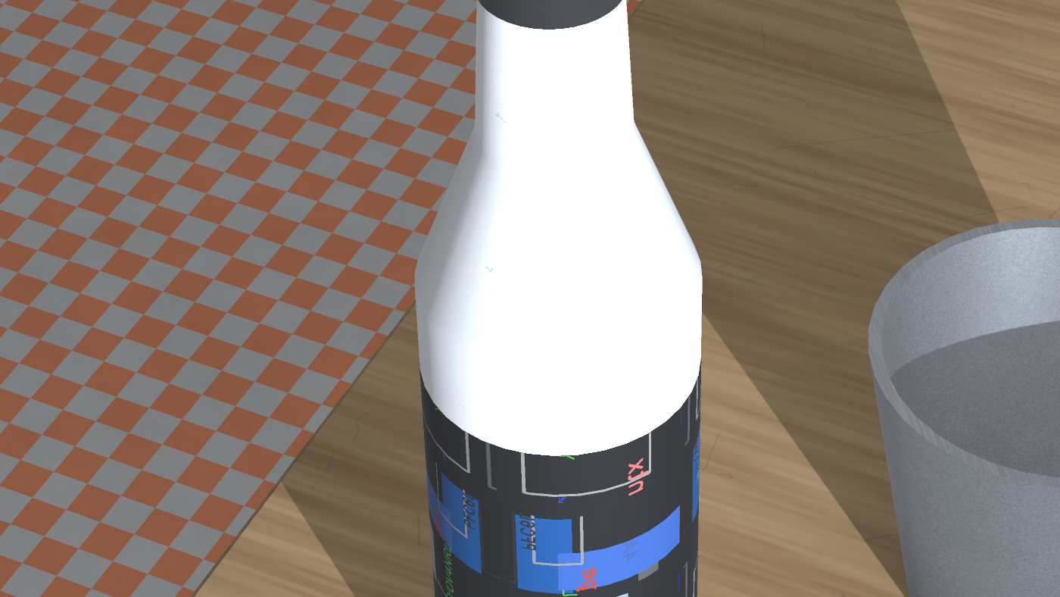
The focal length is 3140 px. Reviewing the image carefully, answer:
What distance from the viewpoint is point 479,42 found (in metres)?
0.607

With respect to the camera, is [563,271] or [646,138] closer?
[563,271]

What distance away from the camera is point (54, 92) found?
2.384 m

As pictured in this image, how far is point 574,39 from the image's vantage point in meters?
0.595

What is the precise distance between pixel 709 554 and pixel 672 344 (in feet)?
0.497

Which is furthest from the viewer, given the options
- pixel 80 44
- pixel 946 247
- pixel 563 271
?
pixel 80 44

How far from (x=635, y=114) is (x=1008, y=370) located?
179mm

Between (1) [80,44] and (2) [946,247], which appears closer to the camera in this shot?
(2) [946,247]

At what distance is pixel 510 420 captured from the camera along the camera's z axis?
25.34 inches

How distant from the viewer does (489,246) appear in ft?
2.056

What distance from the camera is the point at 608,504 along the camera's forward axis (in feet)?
2.165

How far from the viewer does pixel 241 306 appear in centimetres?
220.2

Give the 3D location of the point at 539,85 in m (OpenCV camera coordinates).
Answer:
(0.002, -0.041, 0.602)

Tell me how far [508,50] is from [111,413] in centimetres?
155.7

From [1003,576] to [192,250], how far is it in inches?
61.80

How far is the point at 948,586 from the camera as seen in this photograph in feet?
2.419

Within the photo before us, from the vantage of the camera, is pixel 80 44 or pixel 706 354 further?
pixel 80 44

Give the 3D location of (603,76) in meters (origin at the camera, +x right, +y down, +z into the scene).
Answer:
(0.014, -0.043, 0.605)

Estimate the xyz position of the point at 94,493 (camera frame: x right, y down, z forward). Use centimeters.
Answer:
(-28.7, 12.9, 207.1)

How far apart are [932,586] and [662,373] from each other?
13.2cm

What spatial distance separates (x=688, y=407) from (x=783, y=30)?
0.298 metres

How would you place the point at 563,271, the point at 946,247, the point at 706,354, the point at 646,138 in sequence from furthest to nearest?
1. the point at 646,138
2. the point at 706,354
3. the point at 946,247
4. the point at 563,271

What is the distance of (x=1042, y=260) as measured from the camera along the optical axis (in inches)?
29.74
